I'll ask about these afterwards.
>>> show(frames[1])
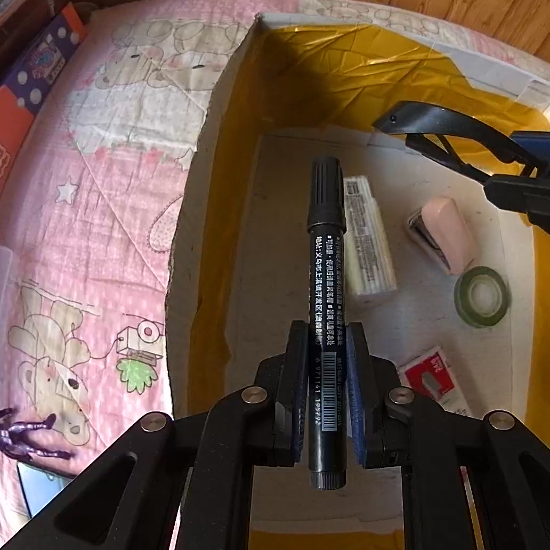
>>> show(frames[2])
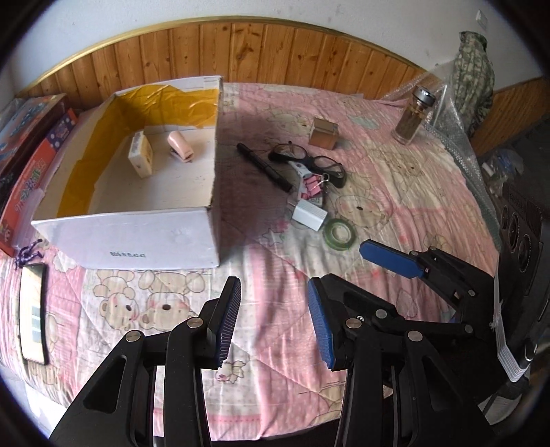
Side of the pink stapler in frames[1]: right.
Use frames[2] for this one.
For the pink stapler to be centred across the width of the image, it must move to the right.
